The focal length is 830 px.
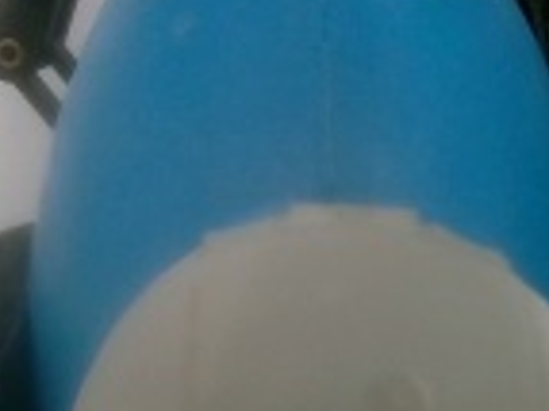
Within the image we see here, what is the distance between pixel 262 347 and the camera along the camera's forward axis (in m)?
0.053

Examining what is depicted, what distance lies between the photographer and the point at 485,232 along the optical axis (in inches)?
2.57

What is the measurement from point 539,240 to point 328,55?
2.3 cm

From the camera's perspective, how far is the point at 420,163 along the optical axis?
0.064 meters

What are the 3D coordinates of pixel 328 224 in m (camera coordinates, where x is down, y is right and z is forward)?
(0.001, 0.004, 0.058)

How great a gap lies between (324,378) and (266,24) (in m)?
0.032

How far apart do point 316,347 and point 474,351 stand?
1.0cm

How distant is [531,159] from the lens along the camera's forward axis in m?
0.072

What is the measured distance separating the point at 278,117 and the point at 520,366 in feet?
0.082

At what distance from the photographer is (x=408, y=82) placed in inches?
2.67

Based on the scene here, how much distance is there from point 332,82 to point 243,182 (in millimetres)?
11

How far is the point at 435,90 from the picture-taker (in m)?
0.068

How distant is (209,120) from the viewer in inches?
2.60

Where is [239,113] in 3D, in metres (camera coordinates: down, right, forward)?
(-0.007, -0.003, 0.066)

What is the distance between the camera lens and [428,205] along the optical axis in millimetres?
63

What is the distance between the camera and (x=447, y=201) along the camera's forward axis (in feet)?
0.210

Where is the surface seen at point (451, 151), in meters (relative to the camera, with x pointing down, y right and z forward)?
(-0.004, 0.013, 0.066)
